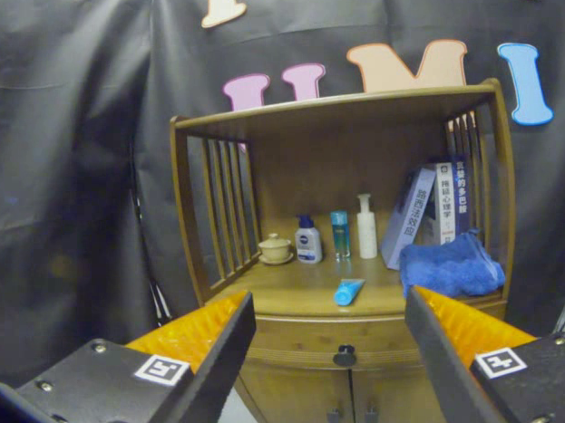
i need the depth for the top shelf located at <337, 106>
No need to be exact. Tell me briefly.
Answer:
The camera is 43 cm from the top shelf located at <337, 106>.
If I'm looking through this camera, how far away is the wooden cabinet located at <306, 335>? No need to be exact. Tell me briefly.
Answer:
Roughly 47 cm from the viewpoint.
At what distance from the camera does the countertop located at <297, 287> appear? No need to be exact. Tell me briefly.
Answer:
Around 60 cm.
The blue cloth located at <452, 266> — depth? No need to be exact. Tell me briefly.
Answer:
42 cm or so.
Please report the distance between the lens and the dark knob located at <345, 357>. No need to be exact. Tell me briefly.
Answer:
It's 43 cm away.
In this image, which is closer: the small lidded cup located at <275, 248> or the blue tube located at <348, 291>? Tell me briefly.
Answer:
The closer one is the blue tube.
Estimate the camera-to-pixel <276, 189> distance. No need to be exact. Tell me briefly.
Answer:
Approximately 82 cm.
